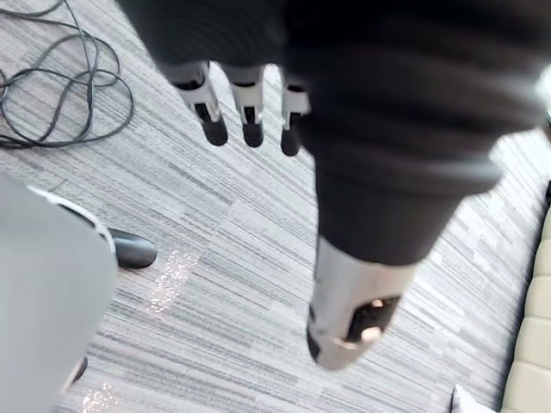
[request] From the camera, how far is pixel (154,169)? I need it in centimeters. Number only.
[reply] 55.3
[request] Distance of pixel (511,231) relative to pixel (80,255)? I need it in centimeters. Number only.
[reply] 149.1
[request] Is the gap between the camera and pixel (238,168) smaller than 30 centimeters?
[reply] nope
